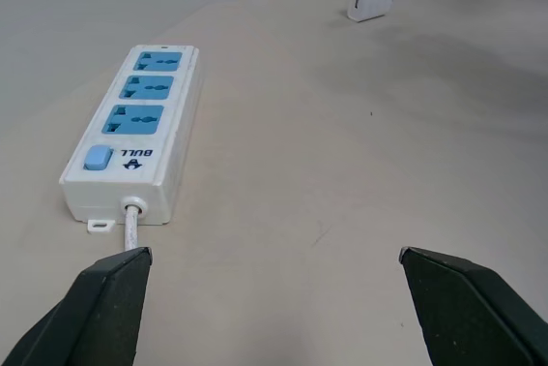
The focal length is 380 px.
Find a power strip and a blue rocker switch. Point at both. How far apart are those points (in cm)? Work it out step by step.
Power strip: pixel (128, 159), depth ~ 21.3 cm
Blue rocker switch: pixel (98, 157), depth ~ 20.8 cm
Offset across the image ~ 1.5 cm
Depth offset = 21.3 - 20.8 = 0.5 cm
Distance = sqrt(offset across the image**2 + depth offset**2) = sqrt(1.5**2 + 0.5**2) = 1.6 cm
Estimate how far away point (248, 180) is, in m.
0.25
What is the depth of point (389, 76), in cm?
33.8
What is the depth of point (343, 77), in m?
0.34
